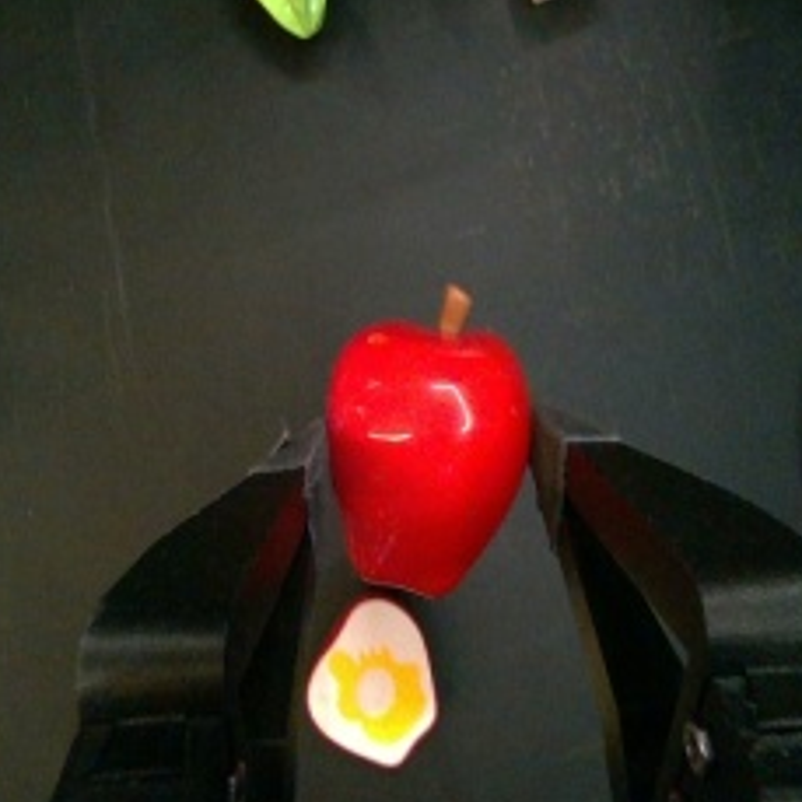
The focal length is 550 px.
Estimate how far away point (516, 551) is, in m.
0.271
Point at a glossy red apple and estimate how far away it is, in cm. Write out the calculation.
Pixel: (432, 453)
Edges: (327, 441), (530, 441)
Size in pixels = 530 − 327 = 203 px
Actual size ≈ 4.8 cm
Distance from the camera = focal length × actual size ÷ size in pixels = 550 × 4.8 ÷ 203 = 13.0 cm
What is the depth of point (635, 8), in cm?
29.0
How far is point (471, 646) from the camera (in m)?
0.269
